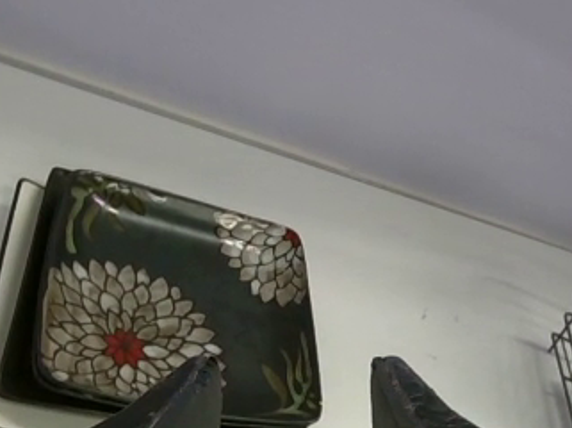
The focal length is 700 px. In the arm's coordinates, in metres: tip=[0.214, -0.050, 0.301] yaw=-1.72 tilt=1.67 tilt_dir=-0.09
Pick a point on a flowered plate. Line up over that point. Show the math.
Flowered plate: pixel (155, 280)
Going straight down, the gripper lands: below the picture
Gap right in the picture ≈ 0.002 m
Gap up in the picture ≈ 0.263 m
Picture right, in the arm's axes = (cos(yaw), sin(yaw)) = (cos(-1.72), sin(-1.72)) = (-0.149, -0.989)
Picture up, in the arm's axes = (-sin(yaw), cos(yaw)) = (0.989, -0.149)
Move = gap right × picture right + gap up × picture up = 0.002 × (-0.149, -0.989) + 0.263 × (0.989, -0.149) = (0.260, -0.041) m
Goal = tip + move = (0.214, -0.050) + (0.260, -0.041) = (0.474, -0.091) m
Length of the move = √(0.260² + (-0.041)²) = 0.263 m
Lined up already (within 0.02 m)? 0.263 ≥ 0.02, so no
